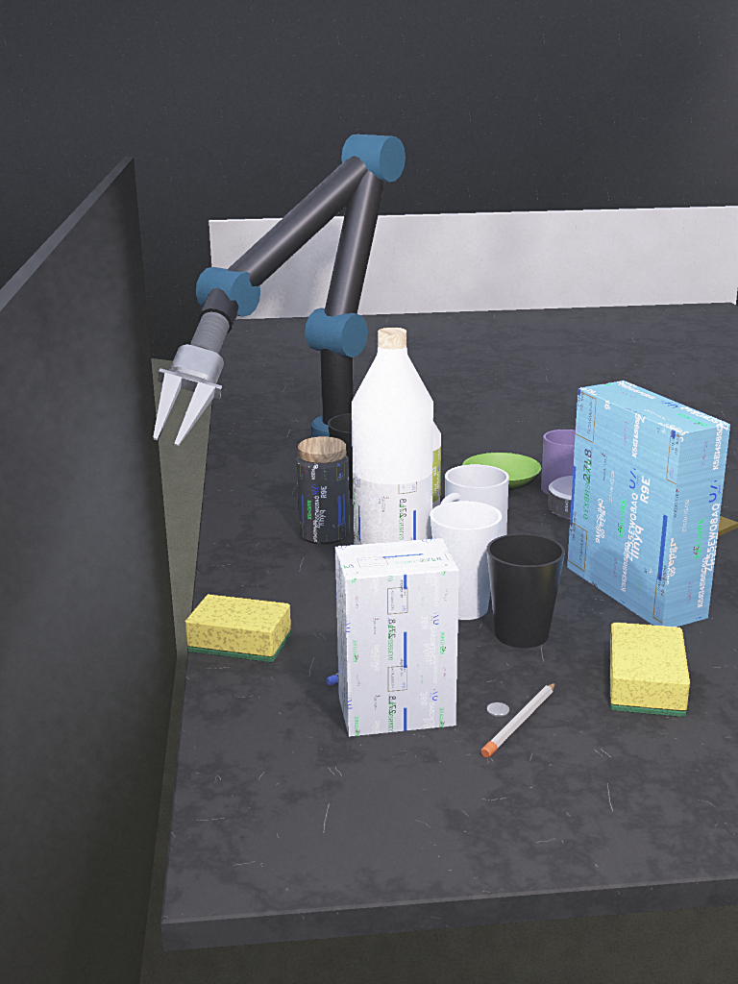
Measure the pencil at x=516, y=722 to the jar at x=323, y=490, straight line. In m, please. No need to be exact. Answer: 0.5 metres
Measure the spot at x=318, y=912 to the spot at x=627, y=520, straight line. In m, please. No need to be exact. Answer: 0.6 metres
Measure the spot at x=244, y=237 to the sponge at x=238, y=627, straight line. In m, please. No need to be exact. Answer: 1.5 metres
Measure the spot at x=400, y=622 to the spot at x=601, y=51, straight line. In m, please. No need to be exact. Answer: 3.6 metres
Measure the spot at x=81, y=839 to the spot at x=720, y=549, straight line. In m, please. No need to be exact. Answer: 0.9 metres
